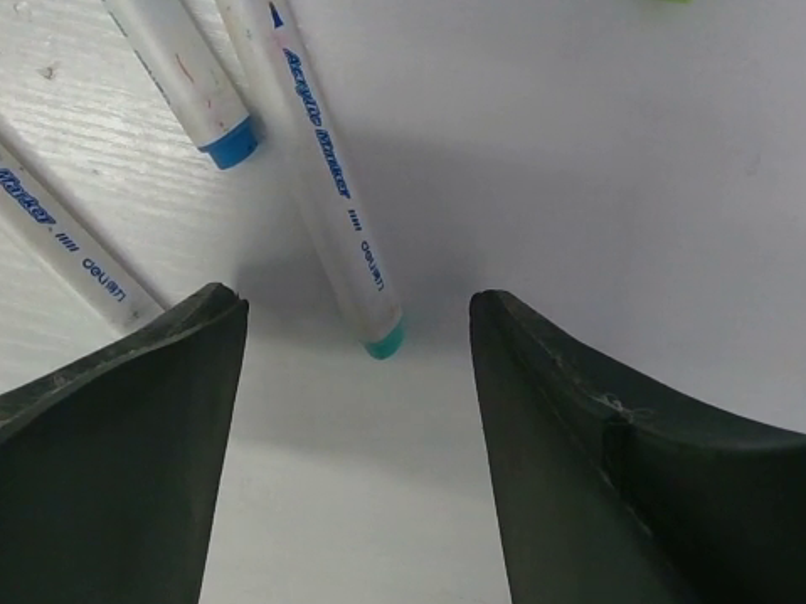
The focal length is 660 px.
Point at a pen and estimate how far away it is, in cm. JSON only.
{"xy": [317, 147], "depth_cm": 13.7}
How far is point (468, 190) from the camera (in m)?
0.147
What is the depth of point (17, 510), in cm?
5.3
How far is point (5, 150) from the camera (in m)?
0.144
